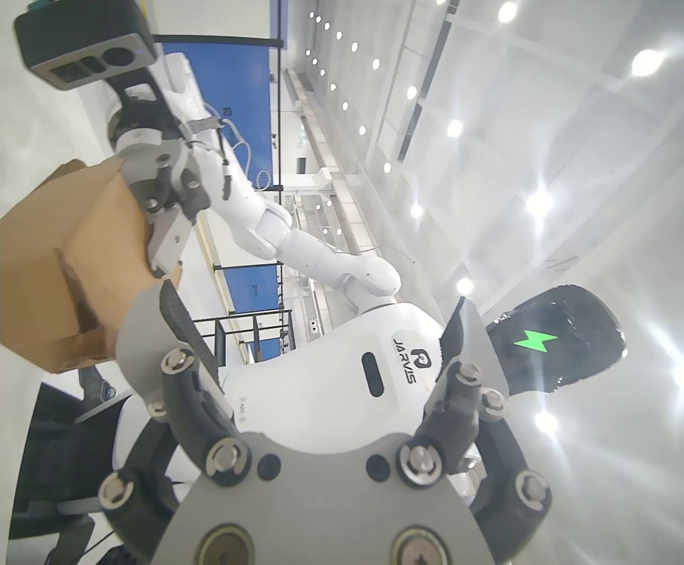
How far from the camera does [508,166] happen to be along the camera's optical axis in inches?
146.79

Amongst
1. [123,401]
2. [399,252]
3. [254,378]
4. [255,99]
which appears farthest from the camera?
[399,252]

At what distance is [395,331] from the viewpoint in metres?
0.423

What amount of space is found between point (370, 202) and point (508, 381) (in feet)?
21.414

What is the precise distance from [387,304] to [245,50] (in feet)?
9.253

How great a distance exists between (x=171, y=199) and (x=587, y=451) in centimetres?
486.1

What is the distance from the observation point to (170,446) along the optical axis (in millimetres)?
77

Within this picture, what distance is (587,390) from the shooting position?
2.920 m

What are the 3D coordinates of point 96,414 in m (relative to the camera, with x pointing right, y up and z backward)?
(-0.564, -0.313, -0.588)

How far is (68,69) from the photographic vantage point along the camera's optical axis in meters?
0.124

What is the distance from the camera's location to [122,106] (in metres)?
0.198

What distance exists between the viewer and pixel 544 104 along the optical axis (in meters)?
3.148

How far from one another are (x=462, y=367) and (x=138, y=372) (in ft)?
0.333

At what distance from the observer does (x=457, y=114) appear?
425.5 centimetres

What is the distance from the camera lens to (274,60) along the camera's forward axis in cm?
234.9

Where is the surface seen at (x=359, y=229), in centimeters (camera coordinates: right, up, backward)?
(83.4, 144.3, -644.0)

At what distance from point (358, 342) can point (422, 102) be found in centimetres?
596.7

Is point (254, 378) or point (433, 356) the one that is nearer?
point (433, 356)

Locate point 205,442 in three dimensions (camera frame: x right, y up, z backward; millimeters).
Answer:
(-31, -40, -64)

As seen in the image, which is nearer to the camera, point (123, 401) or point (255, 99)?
point (123, 401)

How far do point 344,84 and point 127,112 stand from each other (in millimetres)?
8388

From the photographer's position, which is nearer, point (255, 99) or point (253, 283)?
point (255, 99)

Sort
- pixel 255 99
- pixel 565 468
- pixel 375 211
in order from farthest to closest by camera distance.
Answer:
pixel 375 211 > pixel 565 468 > pixel 255 99
